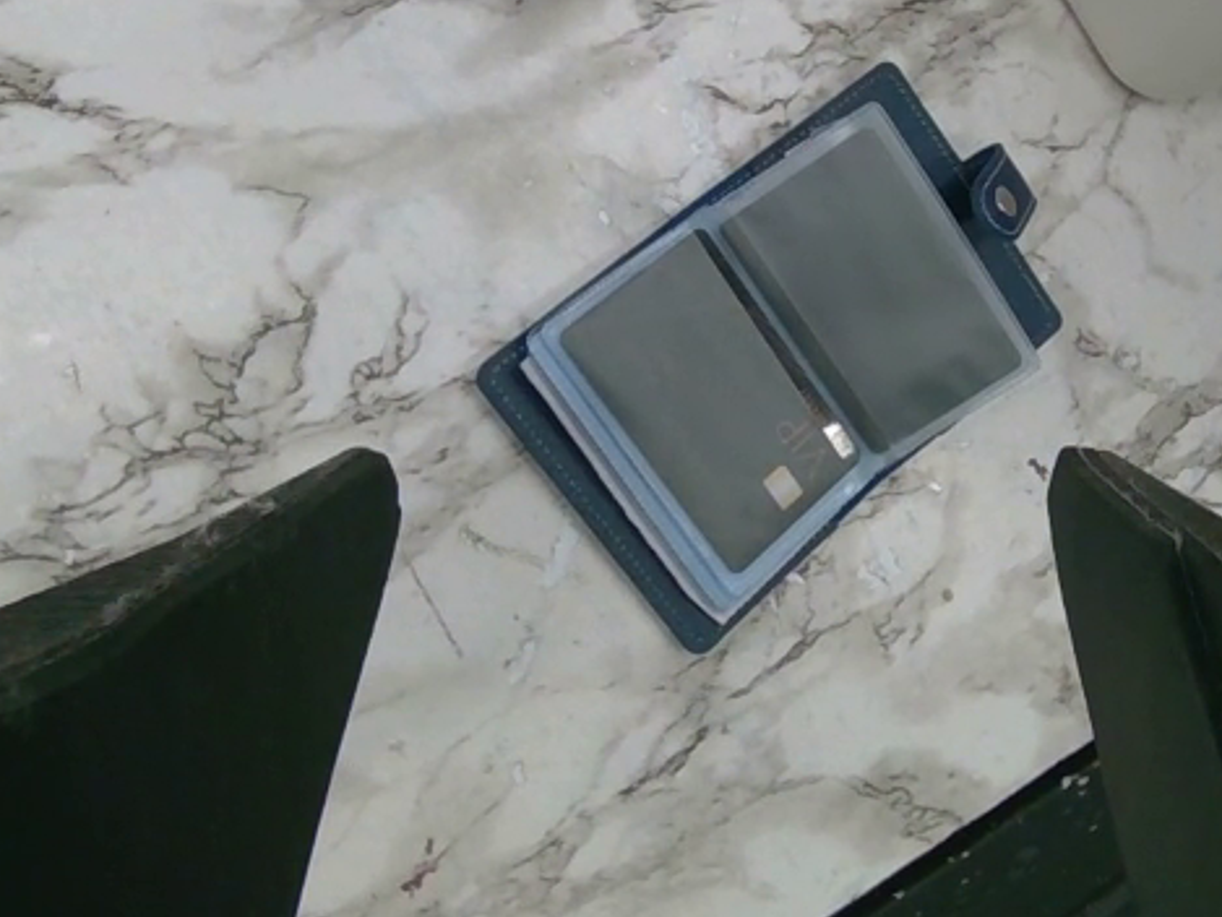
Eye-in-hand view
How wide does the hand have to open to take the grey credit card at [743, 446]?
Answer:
Just about 1.9 inches.
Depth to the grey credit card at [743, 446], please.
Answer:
I'd estimate 12.7 inches.
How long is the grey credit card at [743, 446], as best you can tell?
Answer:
Roughly 3.3 inches at its longest.
